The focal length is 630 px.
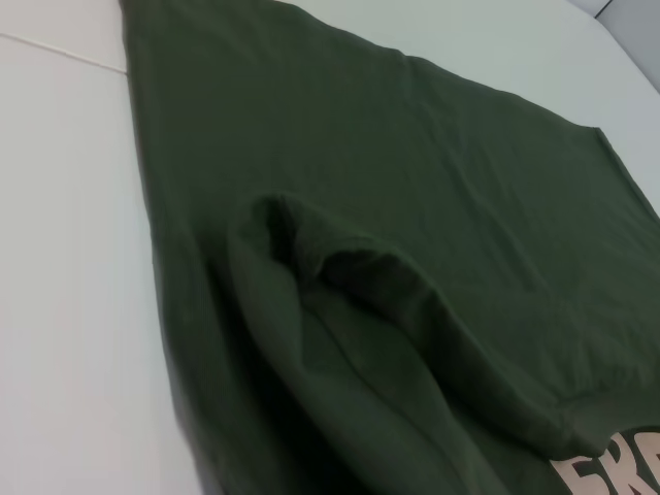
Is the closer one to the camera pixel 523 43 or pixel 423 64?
pixel 423 64

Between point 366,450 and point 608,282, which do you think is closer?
point 366,450

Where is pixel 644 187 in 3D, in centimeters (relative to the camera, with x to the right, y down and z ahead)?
(33.0, -6.7, 65.4)

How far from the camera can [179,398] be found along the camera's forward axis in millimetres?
217

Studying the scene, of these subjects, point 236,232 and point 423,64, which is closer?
point 236,232

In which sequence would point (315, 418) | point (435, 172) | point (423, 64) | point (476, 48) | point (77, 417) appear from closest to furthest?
point (77, 417)
point (315, 418)
point (435, 172)
point (423, 64)
point (476, 48)

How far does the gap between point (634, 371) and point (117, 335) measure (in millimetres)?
325

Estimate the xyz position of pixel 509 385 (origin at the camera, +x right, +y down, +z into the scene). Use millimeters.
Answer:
(89, 64, 302)

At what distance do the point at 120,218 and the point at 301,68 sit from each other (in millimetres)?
203

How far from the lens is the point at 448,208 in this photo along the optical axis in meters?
0.404

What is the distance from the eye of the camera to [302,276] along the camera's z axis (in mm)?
287

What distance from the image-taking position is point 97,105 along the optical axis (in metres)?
0.289

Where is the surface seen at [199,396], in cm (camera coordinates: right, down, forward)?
(-4.3, 5.1, 22.1)

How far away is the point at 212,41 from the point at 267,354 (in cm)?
21.4

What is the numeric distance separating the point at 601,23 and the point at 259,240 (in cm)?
102.6

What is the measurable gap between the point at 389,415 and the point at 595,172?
1.429 feet

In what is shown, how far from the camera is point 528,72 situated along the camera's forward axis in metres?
0.692

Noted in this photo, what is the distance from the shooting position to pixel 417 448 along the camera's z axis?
10.01 inches

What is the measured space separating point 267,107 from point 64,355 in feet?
0.664

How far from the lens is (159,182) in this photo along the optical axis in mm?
278

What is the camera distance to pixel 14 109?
261 millimetres

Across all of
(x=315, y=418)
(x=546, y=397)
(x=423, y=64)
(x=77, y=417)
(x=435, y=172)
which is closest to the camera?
(x=77, y=417)

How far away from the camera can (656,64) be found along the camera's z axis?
3.284 feet
